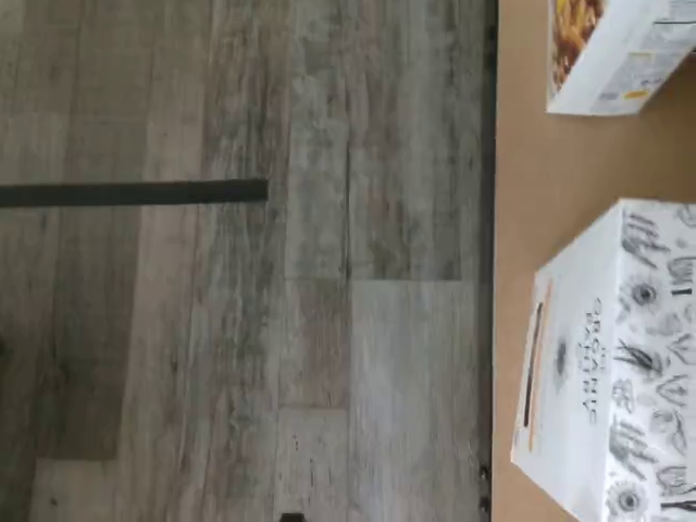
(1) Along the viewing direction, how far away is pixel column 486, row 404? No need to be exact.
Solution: Its depth is about 48 centimetres.
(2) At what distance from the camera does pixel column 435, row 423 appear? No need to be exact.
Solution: 48 centimetres.
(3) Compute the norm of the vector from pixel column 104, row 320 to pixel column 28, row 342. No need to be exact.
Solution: I'd say 6 centimetres.
